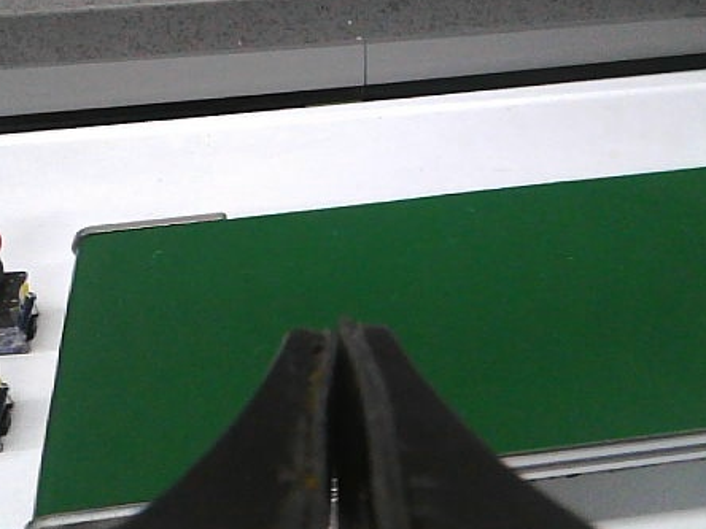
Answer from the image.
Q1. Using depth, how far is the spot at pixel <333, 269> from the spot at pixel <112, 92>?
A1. roughly 273 mm

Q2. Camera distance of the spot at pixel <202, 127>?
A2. roughly 567 mm

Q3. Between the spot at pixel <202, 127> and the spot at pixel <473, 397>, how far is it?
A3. roughly 323 mm

